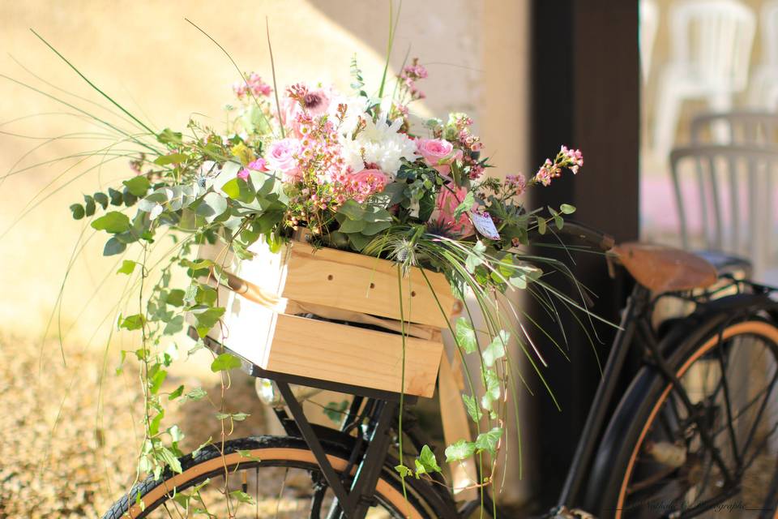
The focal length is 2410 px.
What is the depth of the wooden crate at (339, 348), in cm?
347.1
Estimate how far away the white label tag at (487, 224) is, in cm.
340.8
